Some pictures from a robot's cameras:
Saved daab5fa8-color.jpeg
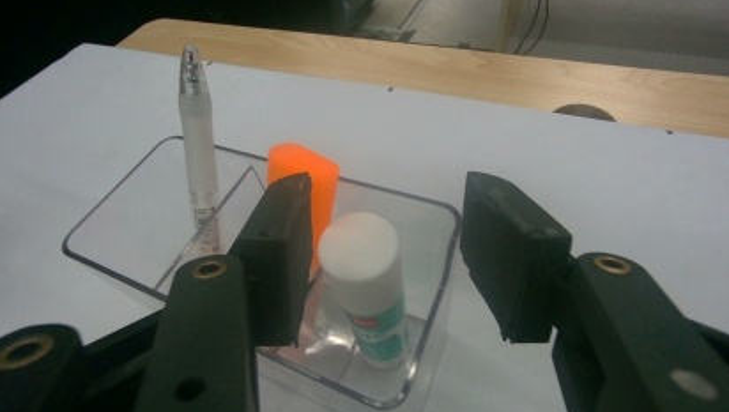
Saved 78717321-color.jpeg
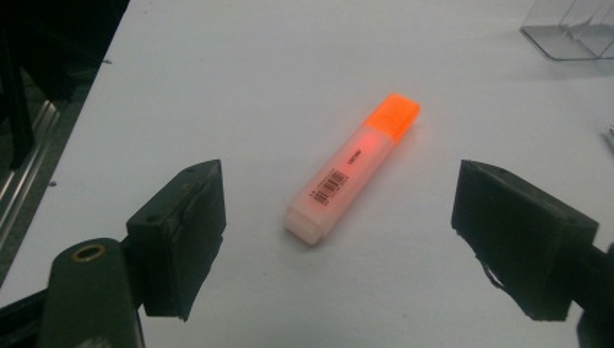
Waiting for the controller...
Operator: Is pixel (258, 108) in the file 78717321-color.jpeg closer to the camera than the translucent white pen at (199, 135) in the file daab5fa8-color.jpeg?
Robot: No.
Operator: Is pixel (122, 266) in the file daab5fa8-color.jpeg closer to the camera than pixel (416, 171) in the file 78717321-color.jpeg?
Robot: Yes.
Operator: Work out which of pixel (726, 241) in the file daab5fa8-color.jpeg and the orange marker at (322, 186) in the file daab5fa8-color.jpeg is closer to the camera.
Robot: The orange marker at (322, 186) in the file daab5fa8-color.jpeg.
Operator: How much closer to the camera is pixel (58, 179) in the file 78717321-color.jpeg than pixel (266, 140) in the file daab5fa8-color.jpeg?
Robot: 4.9 in.
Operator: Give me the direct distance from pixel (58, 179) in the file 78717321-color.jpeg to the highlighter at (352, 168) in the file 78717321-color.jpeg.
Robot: 6.8 in.
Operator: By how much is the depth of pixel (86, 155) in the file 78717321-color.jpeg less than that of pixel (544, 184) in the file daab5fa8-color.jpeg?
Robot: 2.0 in.
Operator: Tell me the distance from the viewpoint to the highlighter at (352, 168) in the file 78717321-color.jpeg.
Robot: 6.9 in.
